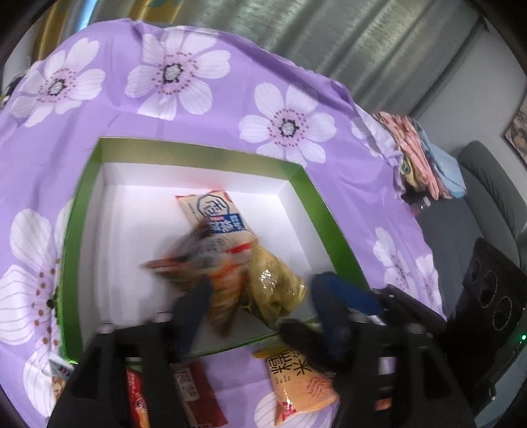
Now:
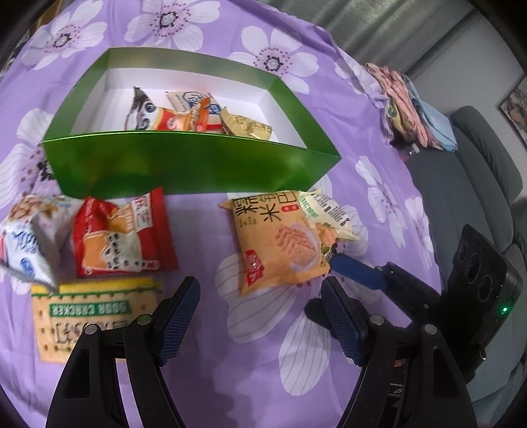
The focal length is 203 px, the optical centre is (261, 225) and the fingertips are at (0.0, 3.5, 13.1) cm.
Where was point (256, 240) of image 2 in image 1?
[290, 393]
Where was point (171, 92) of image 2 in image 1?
[182, 198]
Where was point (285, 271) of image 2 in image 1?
[312, 405]
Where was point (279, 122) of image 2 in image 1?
[301, 221]
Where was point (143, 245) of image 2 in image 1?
[195, 414]
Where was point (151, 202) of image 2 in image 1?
[193, 377]
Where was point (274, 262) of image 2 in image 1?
[304, 404]
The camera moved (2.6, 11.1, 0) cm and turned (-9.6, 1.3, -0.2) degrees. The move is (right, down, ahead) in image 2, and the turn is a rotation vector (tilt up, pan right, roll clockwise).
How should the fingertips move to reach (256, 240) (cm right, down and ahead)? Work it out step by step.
In image 1: (290, 393)
Lens distortion: too large to triangulate
Estimated depth: about 15.2 cm
Right of the camera = (x - centre x) * depth / focal length = (256 - 261) * 15.2 / 203 = -0.4 cm
Down from the camera = (y - centre y) * depth / focal length = (240 - 225) * 15.2 / 203 = 1.1 cm
From the fingertips = (right, down, depth) - fingertips = (-0.4, 1.1, 15.2) - (0.0, 3.5, 13.1) = (-0.4, -2.4, 2.1) cm
Between the fingers? no
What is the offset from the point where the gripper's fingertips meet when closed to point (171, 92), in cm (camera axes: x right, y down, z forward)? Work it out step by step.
In image 1: (182, 198)
Lens distortion: too large to triangulate
Estimated depth: about 21.3 cm
Right of the camera: about -12.3 cm
Down from the camera: about -18.1 cm
From the fingertips = (right, down, depth) - fingertips = (-12.3, -18.1, 21.3) - (0.0, 3.5, 13.1) = (-12.3, -21.6, 8.2) cm
Between the fingers? no
